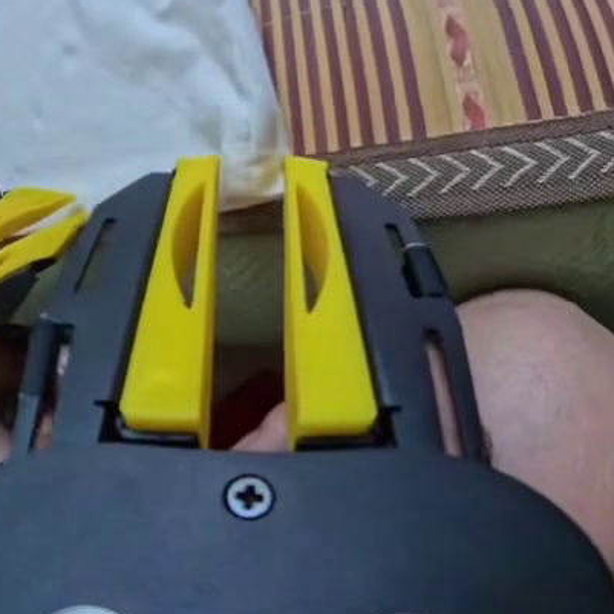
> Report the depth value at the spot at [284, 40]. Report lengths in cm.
20.7 cm
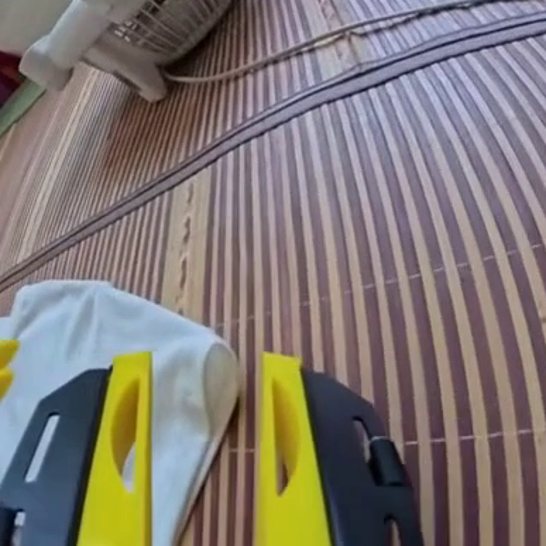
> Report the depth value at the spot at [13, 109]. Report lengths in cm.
126.7 cm
